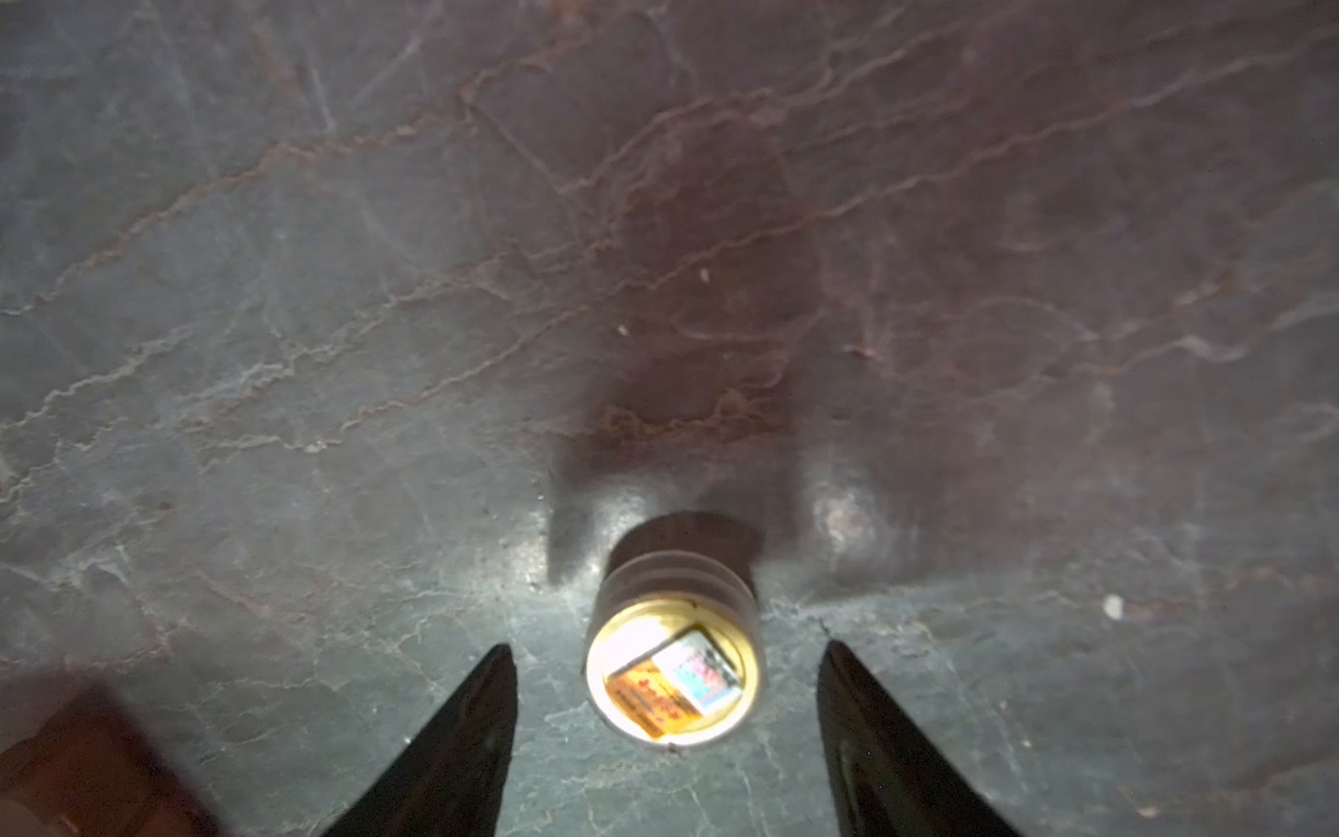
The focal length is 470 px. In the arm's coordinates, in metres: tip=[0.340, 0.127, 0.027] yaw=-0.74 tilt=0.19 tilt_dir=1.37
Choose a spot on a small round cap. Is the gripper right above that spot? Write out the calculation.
Small round cap: pixel (674, 674)
Spot straight below the gripper: (658, 661)
Error right in the image ≈ 0.003 m
Error up in the image ≈ -0.003 m
Image right, in the arm's axes = (cos(yaw), sin(yaw)) = (cos(-0.74), sin(-0.74)) = (0.738, -0.674)
Image up, in the arm's axes = (-sin(yaw), cos(yaw)) = (0.674, 0.738)
Move = error right · image right + error up · image up = 0.003 · (0.738, -0.674) + (-0.003) · (0.674, 0.738) = (0.000, -0.004) m
Goal = tip + move = (0.340, 0.127) + (0.000, -0.004) = (0.340, 0.123) m
Length of the move = √(0.000² + (-0.004)²) = 0.004 m
Lined up (within 0.02 m)? 0.004 < 0.02, so yes
